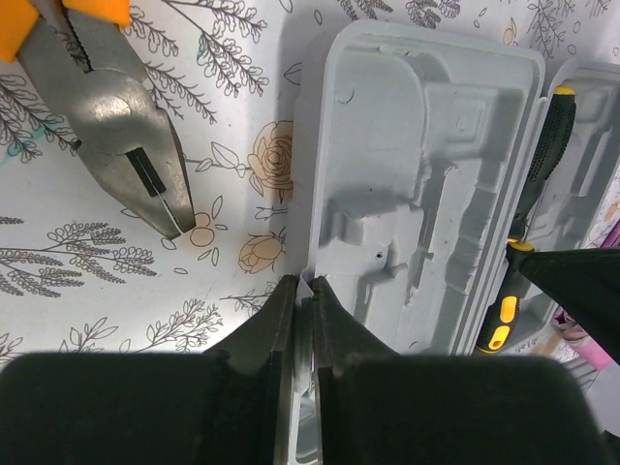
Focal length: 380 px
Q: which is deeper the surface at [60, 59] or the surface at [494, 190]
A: surface at [494, 190]
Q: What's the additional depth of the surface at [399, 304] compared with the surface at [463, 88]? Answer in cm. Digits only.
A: 3.1
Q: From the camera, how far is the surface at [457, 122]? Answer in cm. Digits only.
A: 17.5
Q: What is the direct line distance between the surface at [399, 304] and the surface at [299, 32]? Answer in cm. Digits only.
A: 13.4
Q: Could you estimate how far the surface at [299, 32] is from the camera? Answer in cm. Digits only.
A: 12.4
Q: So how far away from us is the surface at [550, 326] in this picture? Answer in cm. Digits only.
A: 39.2
